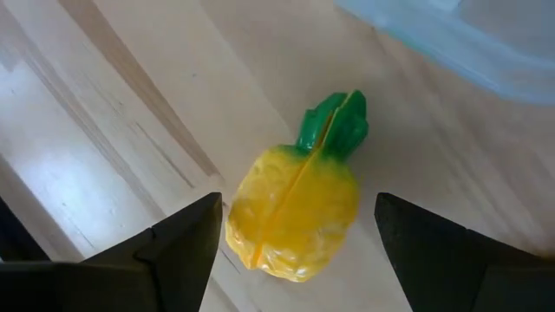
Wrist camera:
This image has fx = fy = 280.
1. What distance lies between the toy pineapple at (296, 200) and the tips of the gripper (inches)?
0.6 in.
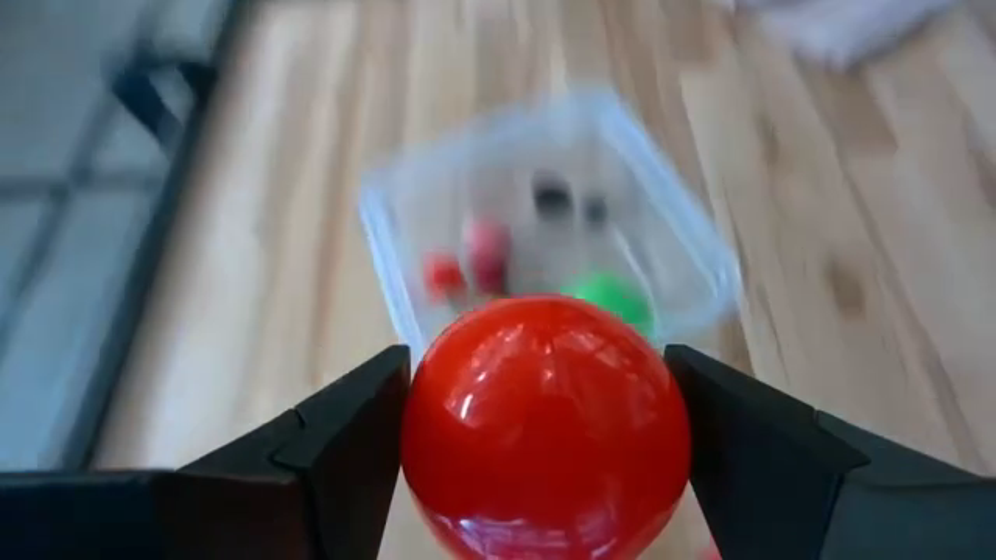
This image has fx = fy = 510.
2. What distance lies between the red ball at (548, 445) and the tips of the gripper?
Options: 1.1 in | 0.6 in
1.1 in
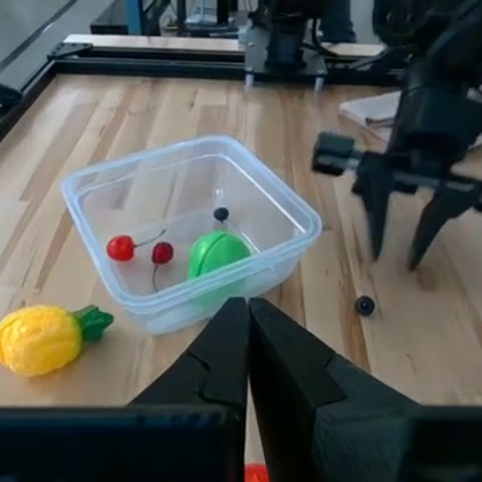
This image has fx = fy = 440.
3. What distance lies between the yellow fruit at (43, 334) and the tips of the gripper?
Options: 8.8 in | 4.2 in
8.8 in
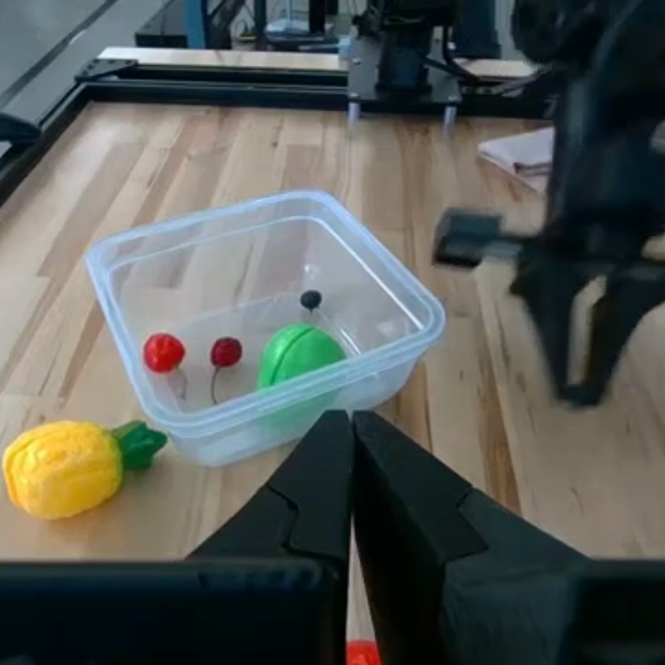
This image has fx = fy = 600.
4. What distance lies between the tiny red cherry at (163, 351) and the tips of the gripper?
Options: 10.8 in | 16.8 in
10.8 in
